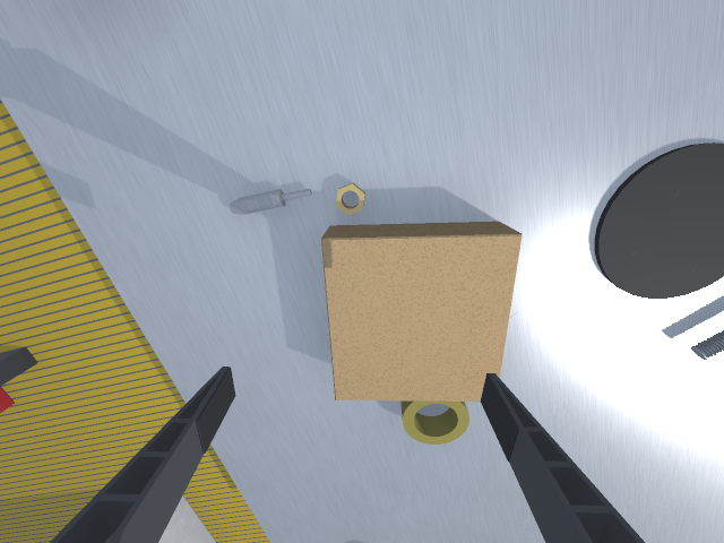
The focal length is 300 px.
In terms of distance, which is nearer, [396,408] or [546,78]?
[546,78]

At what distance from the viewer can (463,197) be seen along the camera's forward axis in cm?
18.2

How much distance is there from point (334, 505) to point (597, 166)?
34.7cm

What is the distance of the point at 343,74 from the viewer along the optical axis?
0.162 meters

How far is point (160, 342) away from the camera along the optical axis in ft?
0.759

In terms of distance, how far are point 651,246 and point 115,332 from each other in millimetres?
1269

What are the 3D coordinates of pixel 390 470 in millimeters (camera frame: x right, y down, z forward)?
(26, 177, 269)

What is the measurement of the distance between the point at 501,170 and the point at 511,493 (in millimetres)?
282

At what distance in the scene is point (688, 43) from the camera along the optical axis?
150mm

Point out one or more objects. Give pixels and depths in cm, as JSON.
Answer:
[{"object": "nut", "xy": [344, 205], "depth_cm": 18.1}, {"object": "box", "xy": [417, 308], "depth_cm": 17.2}, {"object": "plug", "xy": [265, 200], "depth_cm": 17.8}, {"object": "coaster", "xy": [666, 225], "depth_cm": 17.8}]

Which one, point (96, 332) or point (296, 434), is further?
point (96, 332)

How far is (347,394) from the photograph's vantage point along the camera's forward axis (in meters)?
0.197

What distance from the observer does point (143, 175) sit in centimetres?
18.7

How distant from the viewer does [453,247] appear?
0.158m

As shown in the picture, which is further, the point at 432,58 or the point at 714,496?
the point at 714,496

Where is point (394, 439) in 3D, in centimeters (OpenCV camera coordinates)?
(2.7, 14.2, 25.5)

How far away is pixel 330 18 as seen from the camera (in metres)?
0.153

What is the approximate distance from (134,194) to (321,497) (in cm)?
30.0
